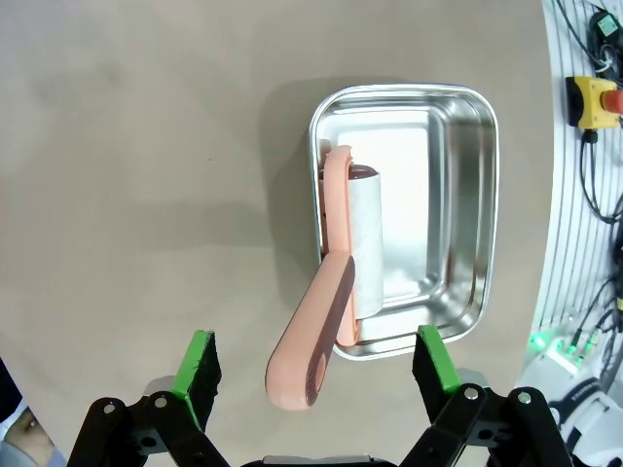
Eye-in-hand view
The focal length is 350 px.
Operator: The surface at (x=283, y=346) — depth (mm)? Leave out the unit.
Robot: 129
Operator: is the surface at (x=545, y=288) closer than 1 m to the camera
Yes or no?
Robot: Yes.
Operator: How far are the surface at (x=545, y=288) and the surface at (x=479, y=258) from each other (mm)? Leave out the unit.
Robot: 388
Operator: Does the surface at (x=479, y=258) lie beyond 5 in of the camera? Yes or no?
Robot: Yes.
